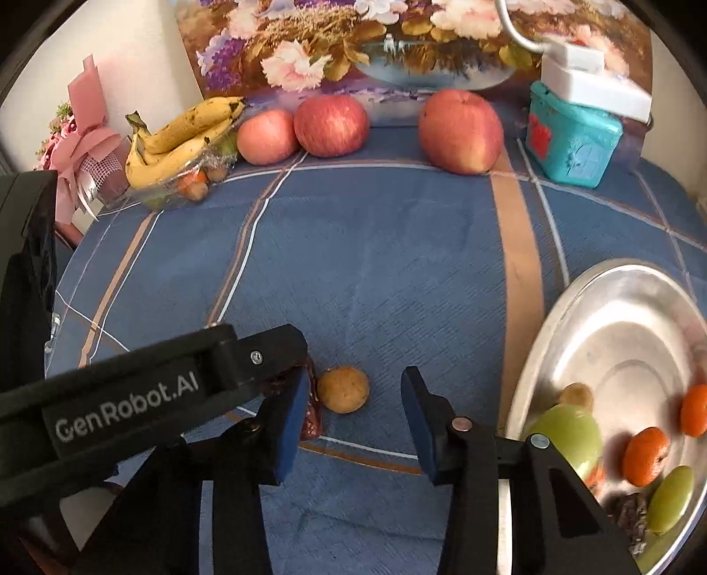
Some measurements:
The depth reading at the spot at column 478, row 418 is 12cm.
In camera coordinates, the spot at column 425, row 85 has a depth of 21cm.
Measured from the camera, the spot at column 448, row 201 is 19cm away.
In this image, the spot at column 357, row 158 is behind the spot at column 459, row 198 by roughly 5cm.
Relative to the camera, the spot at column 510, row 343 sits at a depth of 13cm.
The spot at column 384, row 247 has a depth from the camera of 18cm.
